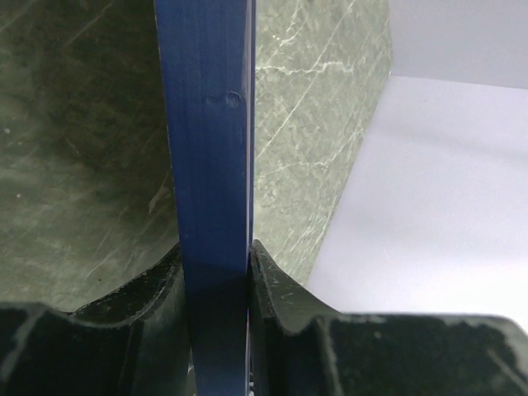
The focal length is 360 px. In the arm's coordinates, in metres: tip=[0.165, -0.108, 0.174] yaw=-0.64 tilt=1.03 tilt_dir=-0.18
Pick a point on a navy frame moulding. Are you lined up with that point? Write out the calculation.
Navy frame moulding: at (206, 28)
Going straight down, the gripper lands at: (18, 157)
Gap right in the image ≈ -0.037 m (measured parallel to the ground, though from here the point appears right of the landing spot)
Gap up in the image ≈ 0.083 m
Image right, in the arm's axes = (cos(yaw), sin(yaw)) = (cos(-0.64), sin(-0.64)) = (0.802, -0.597)
Image up, in the arm's axes = (-sin(yaw), cos(yaw)) = (0.597, 0.802)
Move = gap right · image right + gap up · image up = -0.037 · (0.802, -0.597) + 0.083 · (0.597, 0.802) = (0.020, 0.089) m
New position = tip + move = (0.165, -0.108) + (0.020, 0.089) = (0.185, -0.019) m
Distance to move = √(0.020² + 0.089²) = 0.091 m
Lined up (within 0.02 m)? 0.091 ≥ 0.02, so no
